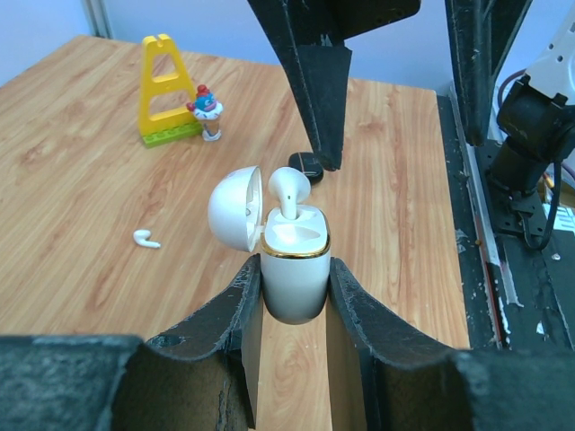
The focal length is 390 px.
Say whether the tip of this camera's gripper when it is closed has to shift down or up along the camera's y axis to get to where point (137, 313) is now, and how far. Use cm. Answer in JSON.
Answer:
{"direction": "down", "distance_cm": 7.4}

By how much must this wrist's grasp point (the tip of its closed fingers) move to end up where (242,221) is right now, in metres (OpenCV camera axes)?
(-0.017, -0.017, -0.038)

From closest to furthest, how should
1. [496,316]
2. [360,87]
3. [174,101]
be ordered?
[496,316] < [174,101] < [360,87]

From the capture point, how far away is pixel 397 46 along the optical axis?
2.409 feet

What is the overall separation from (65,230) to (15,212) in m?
0.068

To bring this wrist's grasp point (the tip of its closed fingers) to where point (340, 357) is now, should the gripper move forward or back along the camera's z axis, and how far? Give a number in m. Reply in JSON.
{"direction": "back", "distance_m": 0.054}

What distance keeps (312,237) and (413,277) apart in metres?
0.329

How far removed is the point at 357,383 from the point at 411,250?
39.4 centimetres

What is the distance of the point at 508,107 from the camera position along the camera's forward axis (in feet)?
1.485

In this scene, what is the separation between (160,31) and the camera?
80.6 centimetres

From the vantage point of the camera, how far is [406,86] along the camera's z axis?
717 mm

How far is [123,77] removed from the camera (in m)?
0.675

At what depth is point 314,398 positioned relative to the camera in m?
0.324

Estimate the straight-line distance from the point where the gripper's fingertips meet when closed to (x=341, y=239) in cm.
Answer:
30.5

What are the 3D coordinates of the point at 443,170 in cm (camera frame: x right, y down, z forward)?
(22.4, -6.5, 54.9)

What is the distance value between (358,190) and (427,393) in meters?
0.473

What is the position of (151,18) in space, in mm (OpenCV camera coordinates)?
(-273, -396, 788)

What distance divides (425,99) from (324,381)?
545 mm

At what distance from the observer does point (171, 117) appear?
1.804 ft

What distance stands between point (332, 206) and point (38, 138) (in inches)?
16.36

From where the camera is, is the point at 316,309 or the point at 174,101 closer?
the point at 316,309

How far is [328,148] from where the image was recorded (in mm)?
152

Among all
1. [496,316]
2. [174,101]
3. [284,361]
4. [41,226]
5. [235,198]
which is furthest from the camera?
[174,101]

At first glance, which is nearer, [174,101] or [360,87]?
[174,101]

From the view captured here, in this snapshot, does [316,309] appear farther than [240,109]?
No

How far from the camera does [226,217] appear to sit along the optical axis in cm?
11.3

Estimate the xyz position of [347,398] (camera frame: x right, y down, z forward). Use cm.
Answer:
(1.3, 4.0, 8.3)
